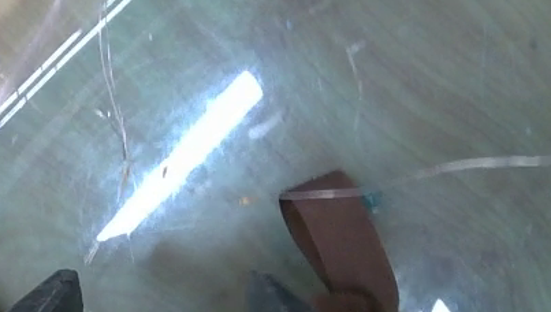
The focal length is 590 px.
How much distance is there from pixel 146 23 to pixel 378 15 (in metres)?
0.07

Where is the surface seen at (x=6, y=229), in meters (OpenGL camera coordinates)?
(-0.090, -0.024, -0.184)

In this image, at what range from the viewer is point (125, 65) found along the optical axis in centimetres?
18.2

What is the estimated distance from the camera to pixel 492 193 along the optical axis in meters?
0.18

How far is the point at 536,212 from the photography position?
175mm

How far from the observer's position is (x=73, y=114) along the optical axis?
18.3 cm

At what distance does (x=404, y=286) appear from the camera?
17.7 centimetres

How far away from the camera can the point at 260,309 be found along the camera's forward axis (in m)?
0.13

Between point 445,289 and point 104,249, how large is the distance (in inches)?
4.06

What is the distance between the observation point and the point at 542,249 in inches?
6.89

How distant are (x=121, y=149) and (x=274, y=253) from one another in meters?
0.06

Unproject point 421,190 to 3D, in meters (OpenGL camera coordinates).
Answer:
(0.040, -0.010, -0.177)

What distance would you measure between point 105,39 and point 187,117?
0.04 metres

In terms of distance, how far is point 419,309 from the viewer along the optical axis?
176mm
